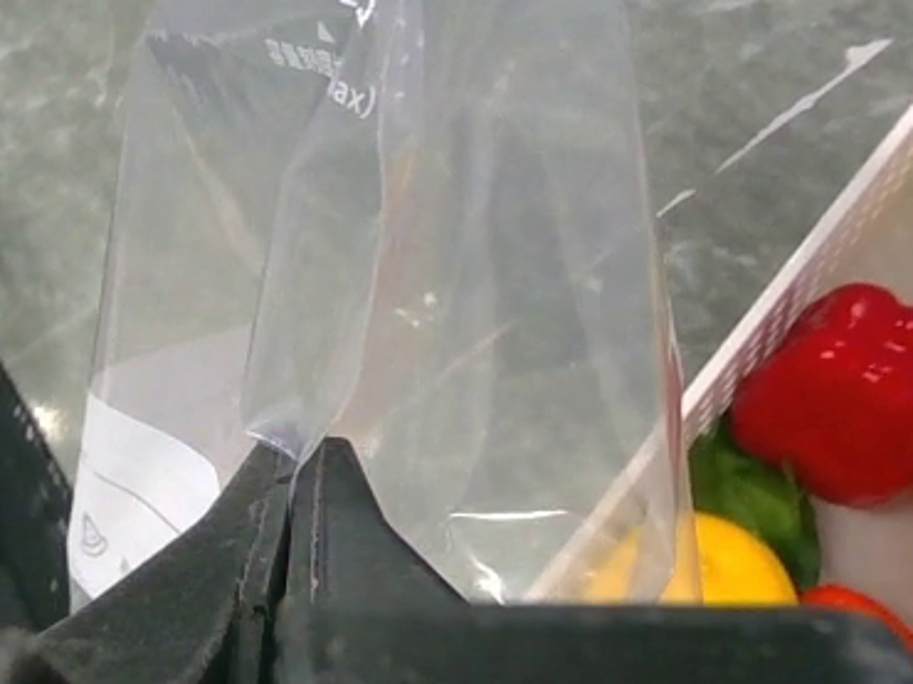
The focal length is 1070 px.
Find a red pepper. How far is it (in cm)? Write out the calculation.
Pixel: (835, 408)
Endpoints: (802, 485), (889, 291)
Apparent size = sqrt((889 - 802)^2 + (485 - 291)^2) = 213 px
True size: about 8.1 cm
Depth = focal length * true size / apparent size = 1070 * 8.1 / 213 = 40.7 cm
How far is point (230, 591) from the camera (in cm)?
8.9
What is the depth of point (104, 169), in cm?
56.9
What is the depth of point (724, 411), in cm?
42.4
